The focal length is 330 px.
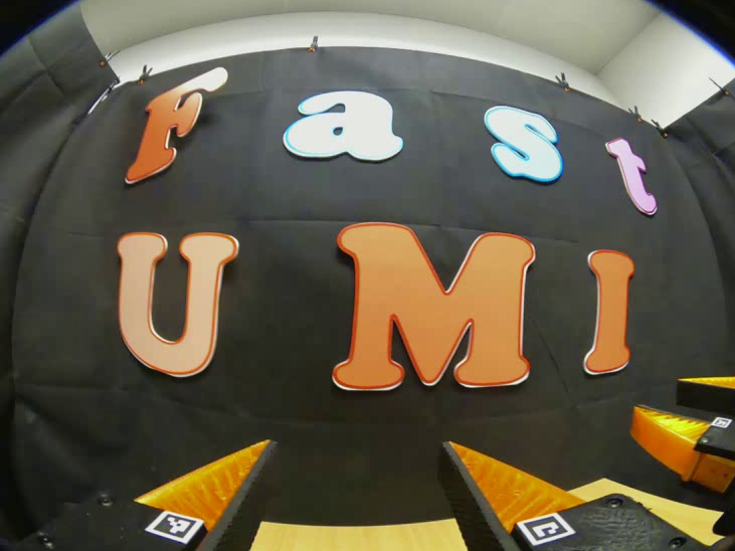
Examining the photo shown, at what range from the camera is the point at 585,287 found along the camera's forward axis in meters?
0.484

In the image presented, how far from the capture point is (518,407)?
46.4 centimetres

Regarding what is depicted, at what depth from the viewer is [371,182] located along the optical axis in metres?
0.512

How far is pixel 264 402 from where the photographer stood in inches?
18.66

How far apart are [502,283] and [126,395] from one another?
737mm

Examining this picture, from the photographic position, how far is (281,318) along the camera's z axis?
48.5 centimetres

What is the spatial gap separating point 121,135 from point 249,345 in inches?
25.88

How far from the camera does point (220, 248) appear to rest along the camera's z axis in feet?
1.603

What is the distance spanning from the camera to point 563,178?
0.500m

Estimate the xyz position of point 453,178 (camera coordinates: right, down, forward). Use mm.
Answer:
(144, -188, 507)

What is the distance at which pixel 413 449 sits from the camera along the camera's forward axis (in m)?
0.476

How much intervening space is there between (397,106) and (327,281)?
397mm

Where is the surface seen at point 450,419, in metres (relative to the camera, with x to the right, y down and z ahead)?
(0.143, 0.272, 0.477)

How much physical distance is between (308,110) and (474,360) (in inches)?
22.95

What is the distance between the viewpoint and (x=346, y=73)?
54.8 centimetres

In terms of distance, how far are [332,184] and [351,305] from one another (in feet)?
0.746

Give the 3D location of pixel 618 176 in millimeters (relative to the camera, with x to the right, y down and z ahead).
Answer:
(526, -258, 494)

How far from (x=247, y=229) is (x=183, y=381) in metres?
0.321
